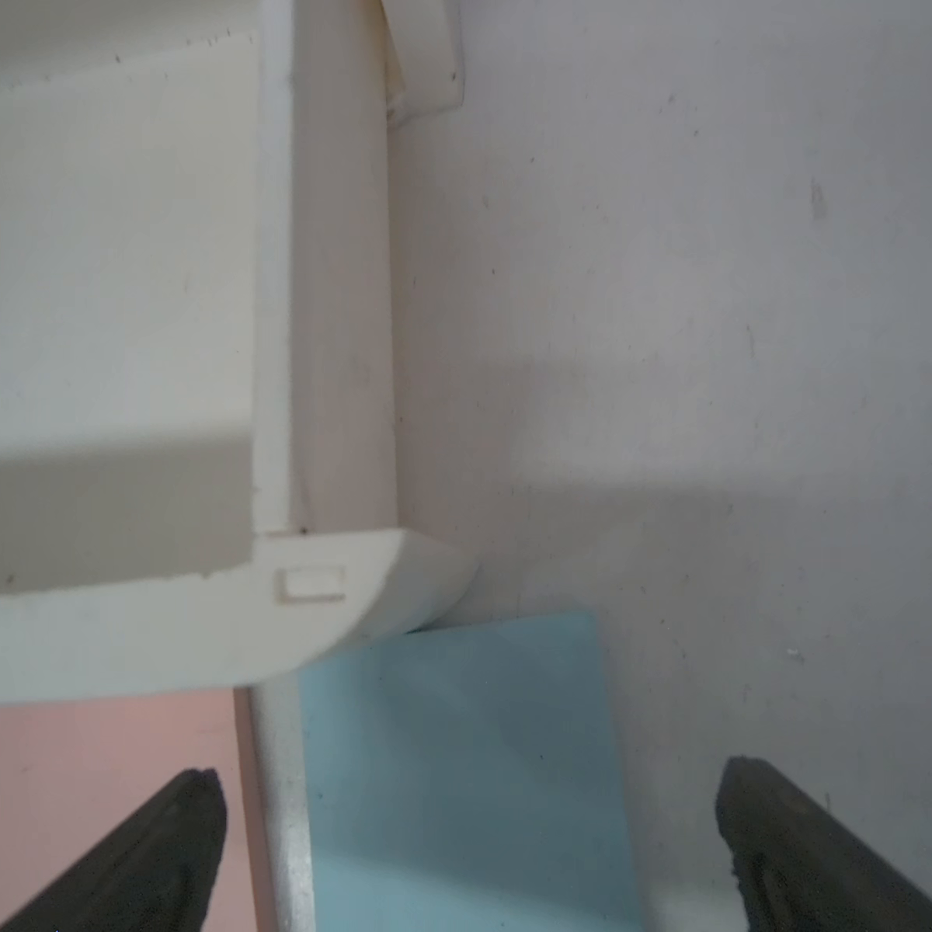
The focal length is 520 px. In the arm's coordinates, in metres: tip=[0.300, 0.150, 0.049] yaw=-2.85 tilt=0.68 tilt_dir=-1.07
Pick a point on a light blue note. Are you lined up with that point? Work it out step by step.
Light blue note: at (459, 725)
Spot straight below the gripper: (469, 735)
Error right in the image ≈ -0.002 m
Error up in the image ≈ 0.003 m
Image right, in the arm's axes = (cos(yaw), sin(yaw)) = (cos(-2.85), sin(-2.85)) = (-0.958, -0.287)
Image up, in the arm's axes = (-sin(yaw), cos(yaw)) = (0.287, -0.958)
Move = error right · image right + error up · image up = -0.002 · (-0.958, -0.287) + 0.003 · (0.287, -0.958) = (0.003, -0.002) m
New position = tip + move = (0.300, 0.150) + (0.003, -0.002) = (0.303, 0.148) m
Length of the move = √(0.003² + (-0.002)²) = 0.004 m
Lined up (within 0.02 m)? 0.004 < 0.02, so yes
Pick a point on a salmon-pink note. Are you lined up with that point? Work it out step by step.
Salmon-pink note: at (113, 773)
Spot straight below the gripper: (469, 735)
Error right in the image ≈ -0.097 m
Error up in the image ≈ -0.013 m
Image right, in the arm's axes = (cos(yaw), sin(yaw)) = (cos(-2.85), sin(-2.85)) = (-0.958, -0.287)
Image up, in the arm's axes = (-sin(yaw), cos(yaw)) = (0.287, -0.958)
Move = error right · image right + error up · image up = -0.097 · (-0.958, -0.287) + (-0.013) · (0.287, -0.958) = (0.089, 0.040) m
New position = tip + move = (0.300, 0.150) + (0.089, 0.040) = (0.389, 0.190) m
Length of the move = √(0.089² + 0.040²) = 0.098 m
Lined up (within 0.02 m)? 0.098 ≥ 0.02, so no
